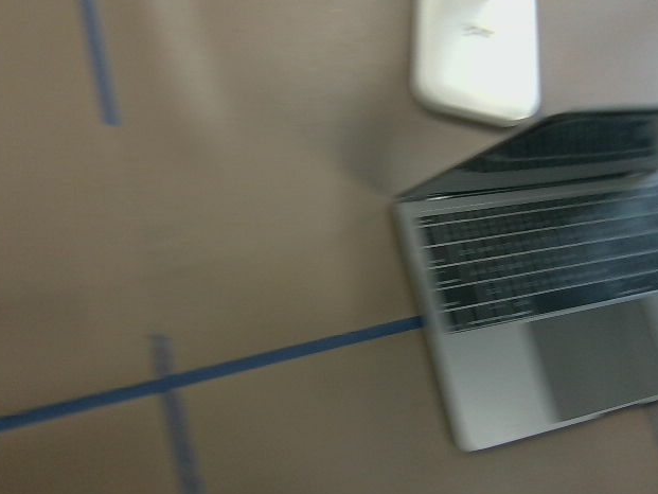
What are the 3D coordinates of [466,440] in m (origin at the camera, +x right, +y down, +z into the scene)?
(0.110, 0.155, 0.394)

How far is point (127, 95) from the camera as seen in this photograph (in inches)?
15.82

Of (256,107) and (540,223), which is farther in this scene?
(540,223)

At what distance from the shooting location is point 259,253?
0.395m

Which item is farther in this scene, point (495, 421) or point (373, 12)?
point (373, 12)

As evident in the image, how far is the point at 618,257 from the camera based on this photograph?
1.545 ft

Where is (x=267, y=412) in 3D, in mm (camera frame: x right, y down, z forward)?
(-46, 124, 367)

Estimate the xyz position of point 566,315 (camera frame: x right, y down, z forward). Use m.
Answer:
(0.213, 0.061, 0.443)

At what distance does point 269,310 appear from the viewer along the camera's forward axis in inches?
15.21

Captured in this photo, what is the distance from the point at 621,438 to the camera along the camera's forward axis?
0.427m

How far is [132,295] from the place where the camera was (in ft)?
1.200

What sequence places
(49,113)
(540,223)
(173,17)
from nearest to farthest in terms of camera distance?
(49,113)
(173,17)
(540,223)

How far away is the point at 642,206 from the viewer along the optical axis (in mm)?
492

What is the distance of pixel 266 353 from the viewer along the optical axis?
377 millimetres

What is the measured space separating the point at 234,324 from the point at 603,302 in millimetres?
334

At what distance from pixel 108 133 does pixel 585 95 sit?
18.31 inches

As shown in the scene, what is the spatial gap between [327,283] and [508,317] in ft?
0.530

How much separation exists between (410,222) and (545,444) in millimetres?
217

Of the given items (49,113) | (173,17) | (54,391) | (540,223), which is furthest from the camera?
(540,223)

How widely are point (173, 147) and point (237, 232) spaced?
8.8 centimetres

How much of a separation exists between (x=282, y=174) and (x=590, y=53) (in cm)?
37.2

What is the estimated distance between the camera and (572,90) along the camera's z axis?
1.684 feet

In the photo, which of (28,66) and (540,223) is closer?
(28,66)
